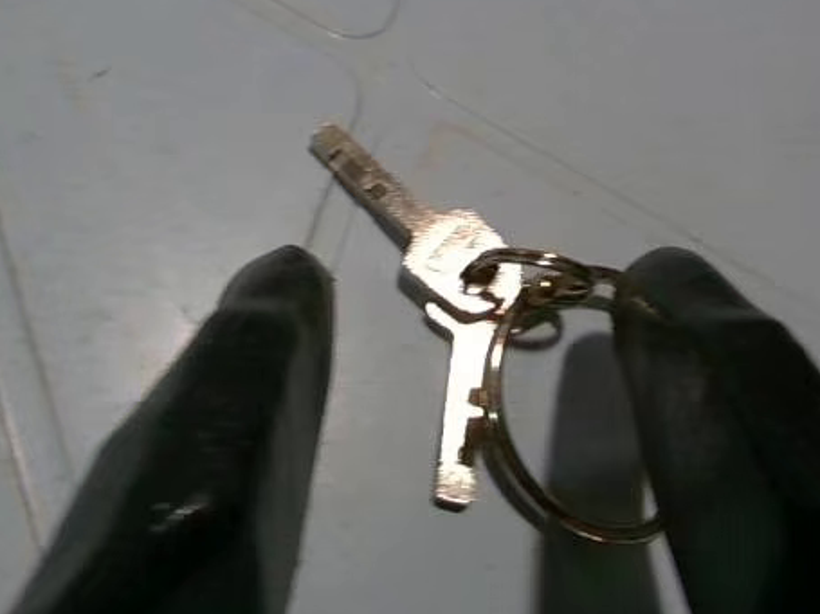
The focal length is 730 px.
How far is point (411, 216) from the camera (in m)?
0.114
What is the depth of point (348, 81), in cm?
12.4
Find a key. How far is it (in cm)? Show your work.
Pixel: (438, 240)
Opposite edges: (321, 127), (500, 306)
Size in pixels = sqrt((500 - 321)^2 + (306 - 127)^2) = 253 px
Real size ≈ 4.1 cm
Distance from the camera = focal length * real size / size in pixels = 730 * 4.1 / 253 = 11.8 cm
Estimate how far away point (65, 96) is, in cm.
10.7
